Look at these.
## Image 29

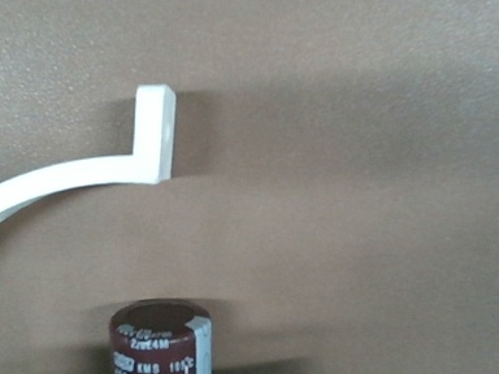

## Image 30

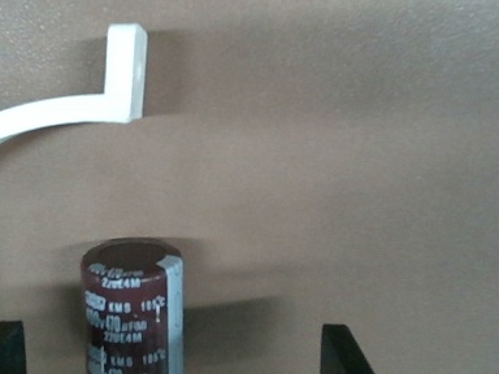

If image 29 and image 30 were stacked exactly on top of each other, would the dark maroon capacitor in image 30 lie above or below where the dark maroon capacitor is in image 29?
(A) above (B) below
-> (A)
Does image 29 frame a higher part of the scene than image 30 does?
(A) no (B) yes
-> (B)
